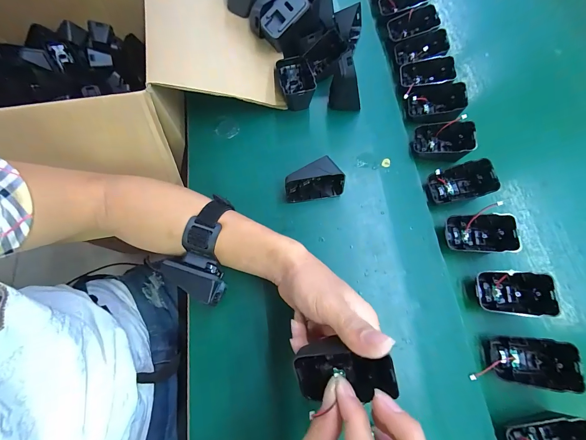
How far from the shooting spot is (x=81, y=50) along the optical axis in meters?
0.547

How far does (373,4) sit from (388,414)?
1.859ft

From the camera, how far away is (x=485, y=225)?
320 mm

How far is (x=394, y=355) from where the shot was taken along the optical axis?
0.289 meters

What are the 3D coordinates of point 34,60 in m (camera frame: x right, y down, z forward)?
(-0.512, -0.316, 0.537)

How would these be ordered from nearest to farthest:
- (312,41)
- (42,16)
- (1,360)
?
(1,360), (312,41), (42,16)

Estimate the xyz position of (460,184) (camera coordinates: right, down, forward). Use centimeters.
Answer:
(21.5, -4.6, 34.8)

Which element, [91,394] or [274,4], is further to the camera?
[274,4]

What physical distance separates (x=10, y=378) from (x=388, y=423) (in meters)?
0.305

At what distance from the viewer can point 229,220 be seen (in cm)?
27.4

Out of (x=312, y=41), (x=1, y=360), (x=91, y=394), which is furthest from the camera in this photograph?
(x=312, y=41)

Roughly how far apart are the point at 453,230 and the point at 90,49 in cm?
75.1

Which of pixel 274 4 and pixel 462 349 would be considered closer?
pixel 462 349

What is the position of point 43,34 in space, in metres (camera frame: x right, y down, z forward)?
(-0.498, -0.370, 0.542)

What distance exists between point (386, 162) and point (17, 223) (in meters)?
0.378

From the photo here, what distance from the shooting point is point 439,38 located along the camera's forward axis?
15.24 inches

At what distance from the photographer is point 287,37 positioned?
1.186 feet

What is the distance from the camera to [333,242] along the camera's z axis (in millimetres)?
326

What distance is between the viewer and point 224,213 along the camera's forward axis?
280 millimetres

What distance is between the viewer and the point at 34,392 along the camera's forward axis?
0.817ft

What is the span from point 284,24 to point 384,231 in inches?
11.45

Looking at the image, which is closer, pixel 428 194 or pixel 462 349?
pixel 462 349

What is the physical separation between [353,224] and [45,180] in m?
0.316
